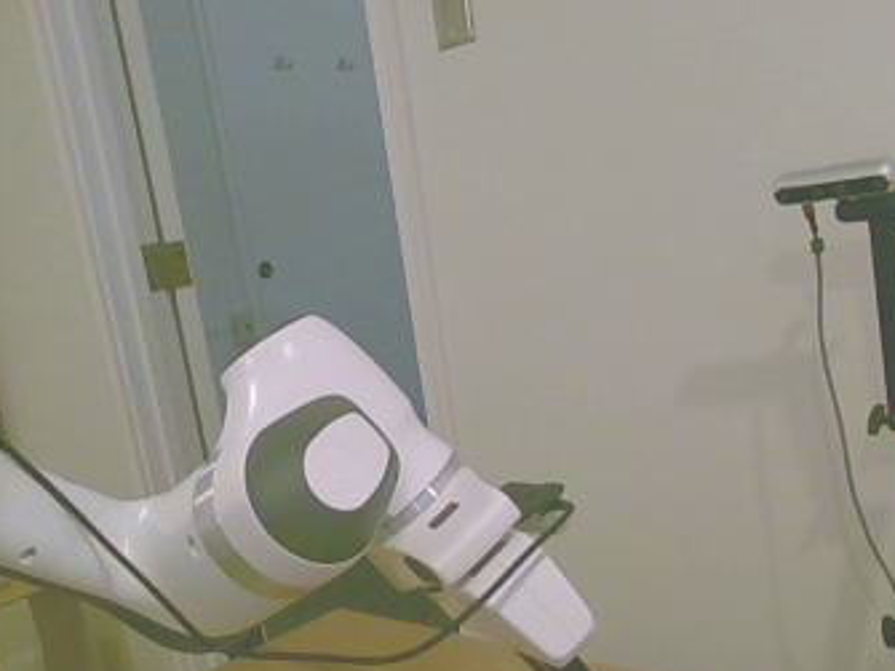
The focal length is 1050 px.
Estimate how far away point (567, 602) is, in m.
0.613
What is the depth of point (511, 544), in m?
0.617
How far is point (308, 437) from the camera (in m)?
0.559
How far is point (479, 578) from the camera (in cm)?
60.9
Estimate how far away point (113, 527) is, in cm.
60.2
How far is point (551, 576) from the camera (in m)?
0.611
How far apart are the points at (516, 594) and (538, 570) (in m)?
0.019
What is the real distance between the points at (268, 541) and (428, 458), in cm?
13.5
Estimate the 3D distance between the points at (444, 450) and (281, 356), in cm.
11.8
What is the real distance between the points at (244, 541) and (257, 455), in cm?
4.5
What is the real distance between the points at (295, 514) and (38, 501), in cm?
14.4
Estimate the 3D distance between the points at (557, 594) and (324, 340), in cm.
20.4
